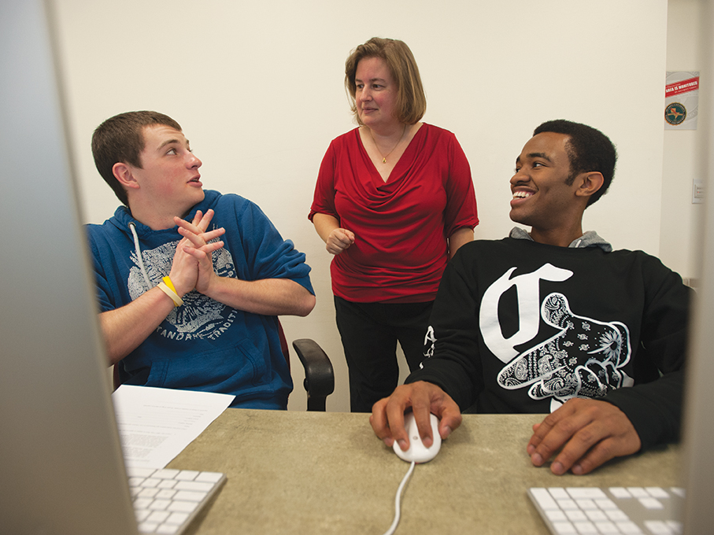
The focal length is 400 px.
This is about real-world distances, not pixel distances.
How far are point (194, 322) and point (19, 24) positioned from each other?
92 cm

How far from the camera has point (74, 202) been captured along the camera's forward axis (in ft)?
0.71

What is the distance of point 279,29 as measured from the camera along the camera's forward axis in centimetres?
176

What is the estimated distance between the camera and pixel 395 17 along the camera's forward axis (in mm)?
1716

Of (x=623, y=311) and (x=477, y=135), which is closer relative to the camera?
(x=623, y=311)

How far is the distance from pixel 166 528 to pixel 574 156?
1.13m

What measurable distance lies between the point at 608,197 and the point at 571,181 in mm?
1007

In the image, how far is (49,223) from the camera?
218mm

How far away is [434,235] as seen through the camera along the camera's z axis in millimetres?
1378

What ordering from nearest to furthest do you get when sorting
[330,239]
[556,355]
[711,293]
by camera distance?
[711,293] < [556,355] < [330,239]

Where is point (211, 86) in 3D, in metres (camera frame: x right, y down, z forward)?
(-0.67, -0.83, 1.85)

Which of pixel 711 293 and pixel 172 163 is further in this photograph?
pixel 172 163

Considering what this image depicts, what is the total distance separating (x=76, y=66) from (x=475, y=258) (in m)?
2.02

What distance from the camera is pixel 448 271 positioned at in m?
1.03

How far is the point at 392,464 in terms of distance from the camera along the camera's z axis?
1.82 ft

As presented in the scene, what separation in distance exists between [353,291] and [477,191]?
833 millimetres

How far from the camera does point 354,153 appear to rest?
144 centimetres

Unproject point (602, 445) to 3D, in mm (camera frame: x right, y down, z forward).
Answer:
(333, 242, 530)

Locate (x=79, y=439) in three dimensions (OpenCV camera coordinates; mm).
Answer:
(-162, 101, 238)

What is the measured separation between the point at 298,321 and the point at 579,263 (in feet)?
4.59

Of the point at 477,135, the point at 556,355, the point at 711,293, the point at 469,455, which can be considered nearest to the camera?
the point at 711,293

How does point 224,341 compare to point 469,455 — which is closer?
point 469,455

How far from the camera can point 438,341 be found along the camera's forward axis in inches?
36.3
